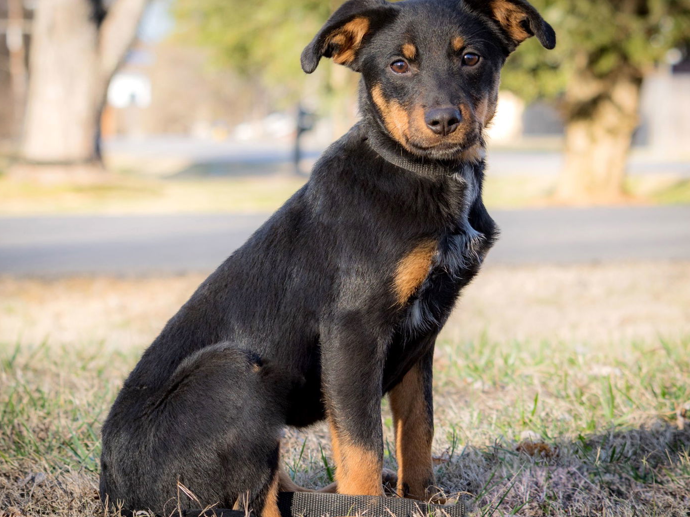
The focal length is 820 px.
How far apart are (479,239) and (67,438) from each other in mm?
2217

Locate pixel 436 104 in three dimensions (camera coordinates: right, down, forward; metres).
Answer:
(0.33, -0.56, 2.98)

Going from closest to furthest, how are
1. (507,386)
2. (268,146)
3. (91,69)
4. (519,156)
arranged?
(507,386) < (91,69) < (519,156) < (268,146)

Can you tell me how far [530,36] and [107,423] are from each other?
7.68 feet

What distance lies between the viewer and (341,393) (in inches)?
110

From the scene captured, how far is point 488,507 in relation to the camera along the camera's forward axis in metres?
3.10

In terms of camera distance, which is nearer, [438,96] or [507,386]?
[438,96]

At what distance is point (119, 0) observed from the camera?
57.7 feet

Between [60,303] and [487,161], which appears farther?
[60,303]

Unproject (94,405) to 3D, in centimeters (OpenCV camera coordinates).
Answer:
(-132, 77, 432)

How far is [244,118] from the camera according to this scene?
76.0 m

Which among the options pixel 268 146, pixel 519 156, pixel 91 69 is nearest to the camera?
pixel 91 69

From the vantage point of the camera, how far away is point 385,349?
111 inches

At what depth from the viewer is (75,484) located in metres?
3.37

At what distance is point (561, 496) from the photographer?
326 cm

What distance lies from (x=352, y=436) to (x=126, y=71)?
67747 millimetres

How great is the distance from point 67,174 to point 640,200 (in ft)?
39.0

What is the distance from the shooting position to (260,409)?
277 centimetres

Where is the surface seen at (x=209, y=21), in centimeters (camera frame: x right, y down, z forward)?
(-280, -493, 1704)

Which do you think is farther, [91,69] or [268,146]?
[268,146]

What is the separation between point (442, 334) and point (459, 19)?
10.5 feet

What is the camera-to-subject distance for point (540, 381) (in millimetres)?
4558

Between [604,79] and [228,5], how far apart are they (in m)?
7.52
